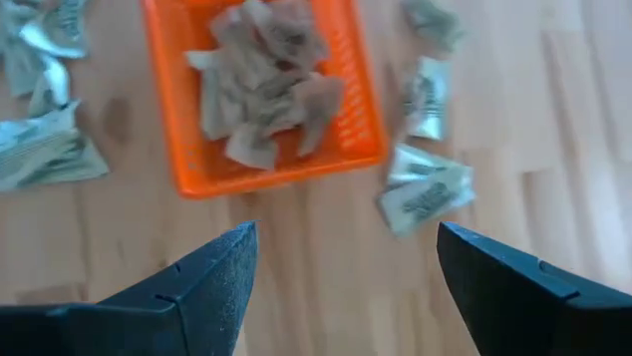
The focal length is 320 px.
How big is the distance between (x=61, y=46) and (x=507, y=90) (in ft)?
1.06

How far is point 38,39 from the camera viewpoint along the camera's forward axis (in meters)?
0.20

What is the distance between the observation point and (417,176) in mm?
236

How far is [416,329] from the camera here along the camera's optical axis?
233mm

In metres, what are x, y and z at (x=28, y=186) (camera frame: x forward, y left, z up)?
(0.204, 0.181, -0.006)

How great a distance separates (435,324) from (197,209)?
0.617 ft

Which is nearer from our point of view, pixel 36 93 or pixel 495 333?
pixel 495 333

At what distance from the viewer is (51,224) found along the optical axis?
204 millimetres

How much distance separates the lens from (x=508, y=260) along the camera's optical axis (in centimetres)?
7.5

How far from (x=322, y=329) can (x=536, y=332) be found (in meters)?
0.18

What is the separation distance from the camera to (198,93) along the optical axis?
21.5cm

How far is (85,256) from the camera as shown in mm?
206

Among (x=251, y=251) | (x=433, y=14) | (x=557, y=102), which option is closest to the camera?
(x=251, y=251)

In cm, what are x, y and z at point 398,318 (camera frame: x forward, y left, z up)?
(23.1, -5.9, -10.1)

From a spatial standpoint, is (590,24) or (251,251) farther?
(590,24)

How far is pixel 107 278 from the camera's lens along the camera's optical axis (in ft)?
0.68

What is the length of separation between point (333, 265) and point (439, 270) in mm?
80

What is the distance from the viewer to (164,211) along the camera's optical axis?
0.703ft

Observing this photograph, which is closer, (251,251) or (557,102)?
(251,251)

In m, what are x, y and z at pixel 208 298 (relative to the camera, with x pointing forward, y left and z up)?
(0.071, 0.023, -0.026)

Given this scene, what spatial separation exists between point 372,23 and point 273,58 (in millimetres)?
84

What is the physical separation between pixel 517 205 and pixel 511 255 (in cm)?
20.5

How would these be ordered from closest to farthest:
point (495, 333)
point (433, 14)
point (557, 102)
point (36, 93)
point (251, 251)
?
point (495, 333), point (251, 251), point (36, 93), point (433, 14), point (557, 102)
